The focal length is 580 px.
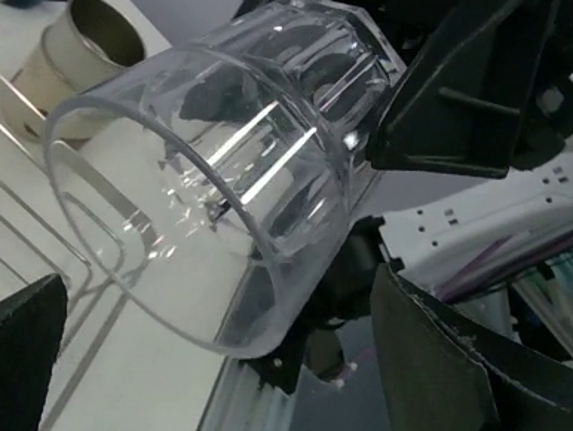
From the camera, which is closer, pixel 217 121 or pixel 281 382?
pixel 217 121

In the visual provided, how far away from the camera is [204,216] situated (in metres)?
0.189

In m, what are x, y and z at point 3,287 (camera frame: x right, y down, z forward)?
(-0.208, 0.053, 0.411)

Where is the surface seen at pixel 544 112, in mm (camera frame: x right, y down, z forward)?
(148, -60, 342)

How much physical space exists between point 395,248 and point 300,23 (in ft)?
1.363

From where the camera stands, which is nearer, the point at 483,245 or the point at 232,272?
the point at 232,272

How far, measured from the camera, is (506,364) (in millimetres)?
83

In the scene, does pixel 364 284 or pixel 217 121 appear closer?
pixel 217 121

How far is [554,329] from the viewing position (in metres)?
1.552

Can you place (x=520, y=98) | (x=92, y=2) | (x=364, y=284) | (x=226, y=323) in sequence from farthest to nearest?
(x=364, y=284) > (x=92, y=2) > (x=520, y=98) > (x=226, y=323)

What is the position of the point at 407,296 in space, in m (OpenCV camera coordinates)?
(0.024, 0.016, 0.118)

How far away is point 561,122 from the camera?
0.350m

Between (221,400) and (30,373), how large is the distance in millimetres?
427

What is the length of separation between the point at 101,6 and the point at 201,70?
401 mm

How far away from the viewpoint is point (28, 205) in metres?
0.466

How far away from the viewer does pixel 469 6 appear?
7.43 inches

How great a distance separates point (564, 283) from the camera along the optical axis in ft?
5.093

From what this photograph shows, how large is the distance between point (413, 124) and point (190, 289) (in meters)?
0.084

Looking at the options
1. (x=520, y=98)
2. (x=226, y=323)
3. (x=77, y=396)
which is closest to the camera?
(x=226, y=323)

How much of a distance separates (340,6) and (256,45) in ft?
0.147

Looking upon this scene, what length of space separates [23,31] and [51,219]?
21.8 cm

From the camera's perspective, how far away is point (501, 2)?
0.188 meters

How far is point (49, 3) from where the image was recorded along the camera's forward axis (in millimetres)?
617
